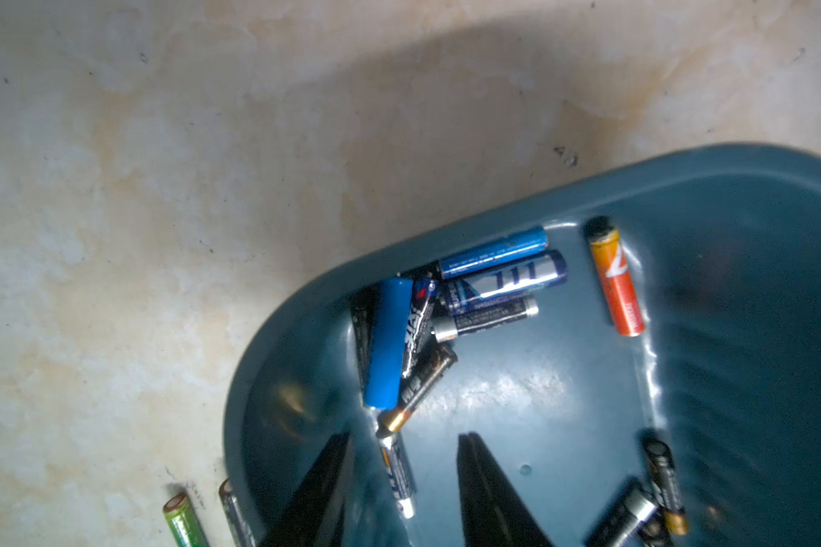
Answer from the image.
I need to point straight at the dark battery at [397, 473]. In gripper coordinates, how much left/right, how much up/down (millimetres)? Shift 7 mm left and 55 mm down.
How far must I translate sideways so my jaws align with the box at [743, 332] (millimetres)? It's 104 mm right.
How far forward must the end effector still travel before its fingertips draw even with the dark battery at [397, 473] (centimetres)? Roughly 2.7 cm ahead of the tips.
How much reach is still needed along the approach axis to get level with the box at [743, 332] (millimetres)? The box at [743, 332]: 16 mm.
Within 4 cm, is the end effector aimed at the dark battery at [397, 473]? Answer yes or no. no
